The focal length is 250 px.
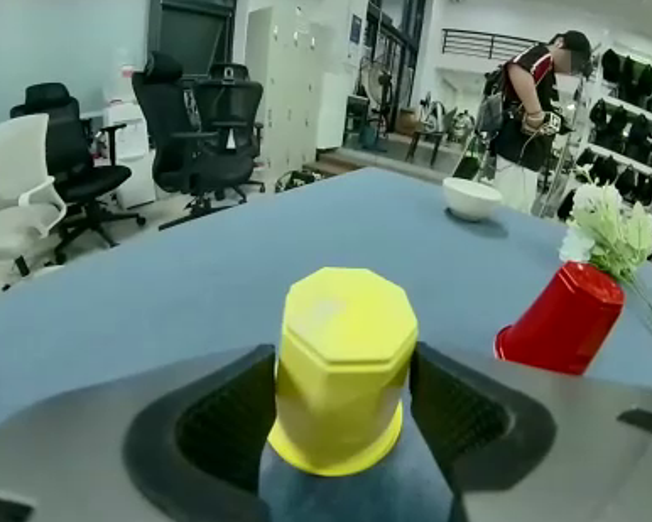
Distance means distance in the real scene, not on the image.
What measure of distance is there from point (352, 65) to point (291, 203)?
14.802 feet

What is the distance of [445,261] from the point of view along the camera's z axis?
0.268 metres

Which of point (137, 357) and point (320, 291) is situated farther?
point (137, 357)

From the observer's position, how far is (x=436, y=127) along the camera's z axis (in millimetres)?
2837

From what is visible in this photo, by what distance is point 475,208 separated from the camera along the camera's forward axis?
0.344 meters

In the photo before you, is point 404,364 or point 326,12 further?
point 326,12

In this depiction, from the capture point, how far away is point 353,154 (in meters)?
3.319

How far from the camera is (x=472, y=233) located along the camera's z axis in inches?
13.11

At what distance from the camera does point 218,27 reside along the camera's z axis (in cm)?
210.0

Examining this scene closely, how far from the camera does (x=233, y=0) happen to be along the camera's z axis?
1.972 m

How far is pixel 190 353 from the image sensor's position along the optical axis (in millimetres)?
151

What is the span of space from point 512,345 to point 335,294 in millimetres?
141

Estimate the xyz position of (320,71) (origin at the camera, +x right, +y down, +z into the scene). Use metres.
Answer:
(-0.097, -2.330, 2.644)

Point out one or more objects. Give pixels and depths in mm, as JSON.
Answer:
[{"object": "upside-down yellow cup", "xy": [342, 369], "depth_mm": 91}]

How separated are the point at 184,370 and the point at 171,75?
180.1 cm

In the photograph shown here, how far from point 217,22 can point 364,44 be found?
267.2cm

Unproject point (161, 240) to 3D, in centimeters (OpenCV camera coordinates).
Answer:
(-17.5, -1.8, 24.7)
